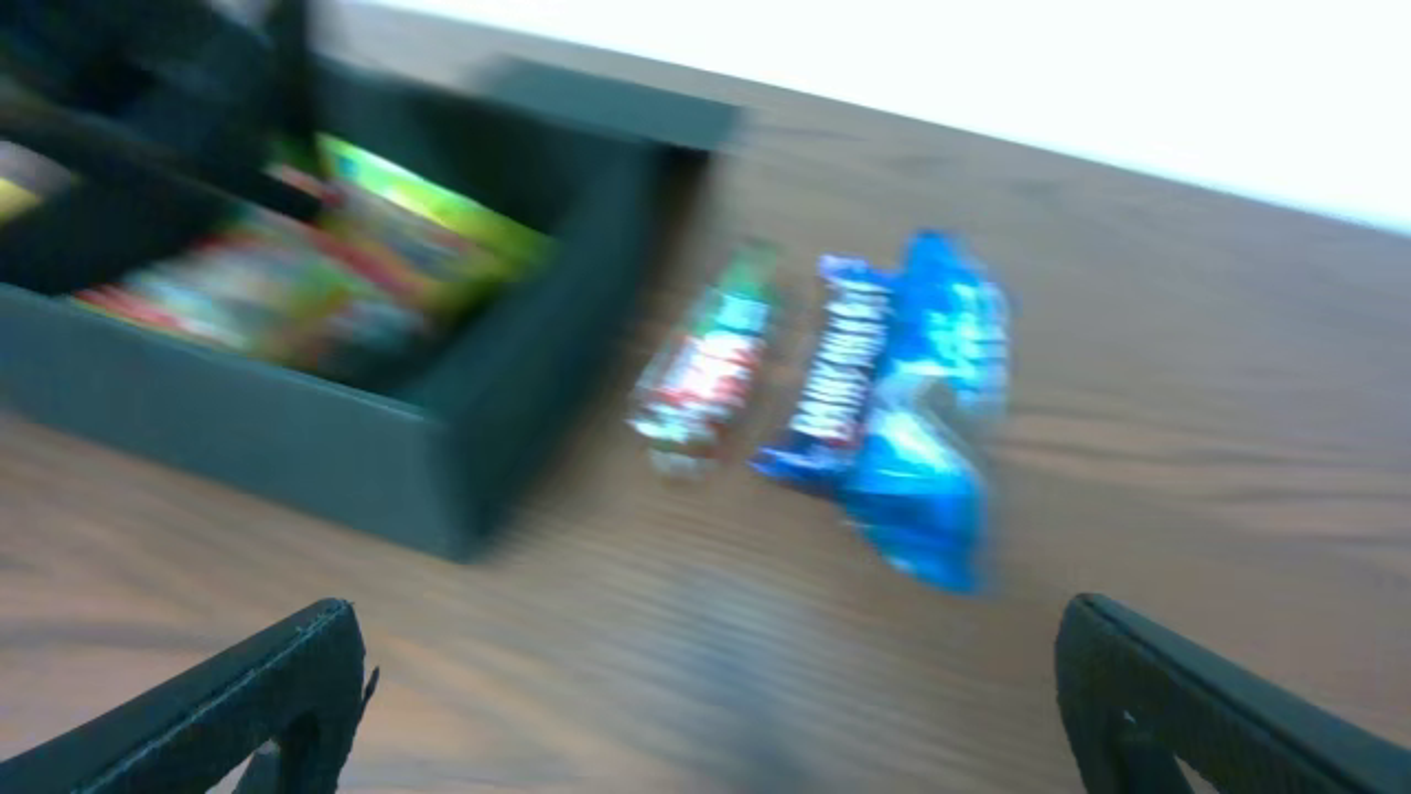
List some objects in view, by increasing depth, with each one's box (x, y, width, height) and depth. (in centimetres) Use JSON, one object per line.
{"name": "black box", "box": [0, 64, 734, 494], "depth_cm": 21.0}
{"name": "blue snack wrapper", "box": [840, 232, 170, 361], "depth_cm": 24.5}
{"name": "blue snack wrapper", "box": [752, 256, 143, 238], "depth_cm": 28.4}
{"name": "yellow green snack packet", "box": [317, 135, 232, 187], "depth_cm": 33.4}

